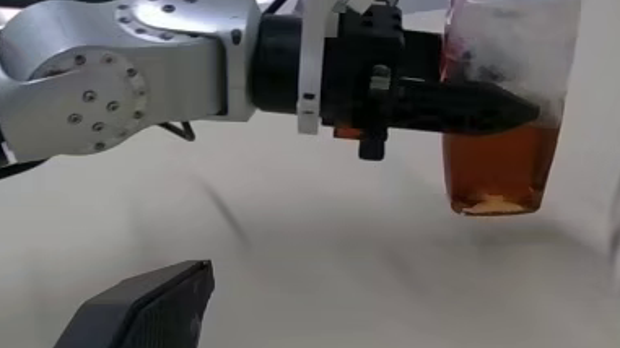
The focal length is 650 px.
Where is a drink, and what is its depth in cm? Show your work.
Pixel: (497, 182)
Endpoints: (447, 176), (549, 166)
Size in pixels = sqrt((549 - 447)^2 + (176 - 166)^2) = 102 px
Actual size: about 5.8 cm
Depth = focal length * actual size / size in pixels = 650 * 5.8 / 102 = 37.0 cm
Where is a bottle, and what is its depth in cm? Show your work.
Pixel: (511, 25)
Endpoints: (445, 53), (569, 71)
Size in pixels = sqrt((569 - 445)^2 + (71 - 53)^2) = 125 px
Actual size: about 6.3 cm
Depth = focal length * actual size / size in pixels = 650 * 6.3 / 125 = 32.8 cm
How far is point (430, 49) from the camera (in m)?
0.343
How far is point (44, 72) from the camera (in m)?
0.286
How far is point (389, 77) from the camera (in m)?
0.316
